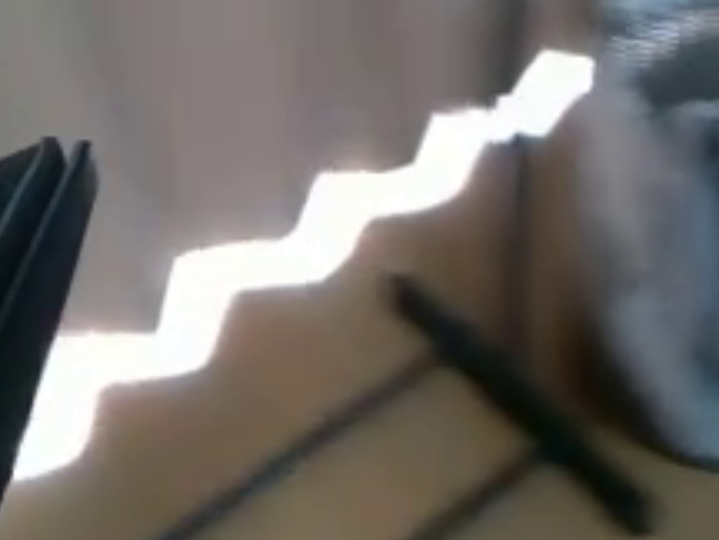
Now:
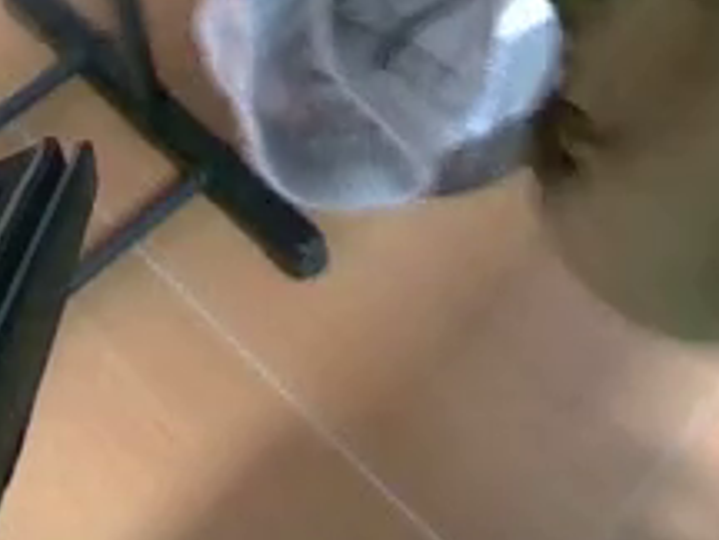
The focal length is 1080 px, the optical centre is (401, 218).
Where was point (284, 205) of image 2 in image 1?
[620, 477]
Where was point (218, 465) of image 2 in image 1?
out of view
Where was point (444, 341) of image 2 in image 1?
out of view
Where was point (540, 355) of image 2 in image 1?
out of view
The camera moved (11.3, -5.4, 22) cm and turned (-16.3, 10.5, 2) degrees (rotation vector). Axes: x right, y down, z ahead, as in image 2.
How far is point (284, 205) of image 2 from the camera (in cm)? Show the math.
In image 1: (620, 477)
Lens distortion: small
Without the rotation = (620, 477) rotated by (16.3, -10.5, -2) degrees = (418, 158)
Disparity in x = 418 - 284 = 134 px
Pixels from centre = 418 - 401 = 17 px
Depth = (focal length · move right - pixels from centre · move ahead) / disparity = (1080 · 11.3 - 17 · 22) / 134 = (12204 - 374) / 134 = 11830 / 134 = 88.3 cm
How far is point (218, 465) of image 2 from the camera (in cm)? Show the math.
In image 1: out of view, so can't triangulate
Depth by eye ≈ 79.6 cm
